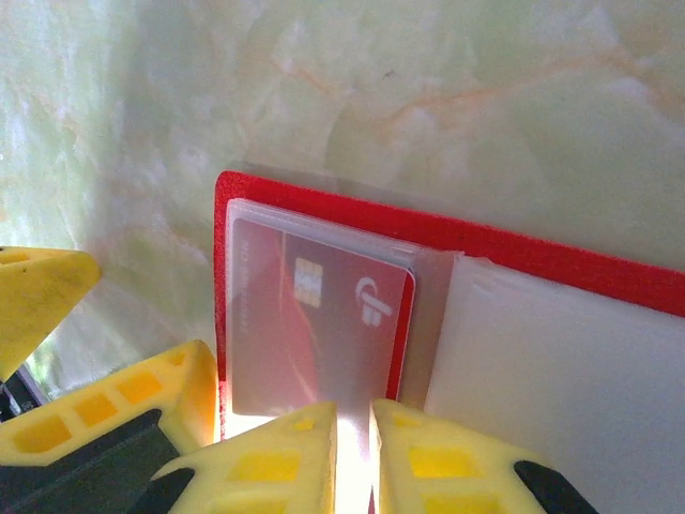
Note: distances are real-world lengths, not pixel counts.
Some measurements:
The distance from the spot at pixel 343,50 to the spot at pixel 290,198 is 0.036 meters.
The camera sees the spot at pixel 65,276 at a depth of 0.185 meters.
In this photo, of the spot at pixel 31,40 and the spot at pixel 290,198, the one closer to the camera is the spot at pixel 290,198.
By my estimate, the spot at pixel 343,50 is 0.092 meters from the camera.
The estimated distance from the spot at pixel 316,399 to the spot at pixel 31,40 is 0.215 meters.
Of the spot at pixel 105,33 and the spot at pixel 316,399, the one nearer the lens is the spot at pixel 316,399.
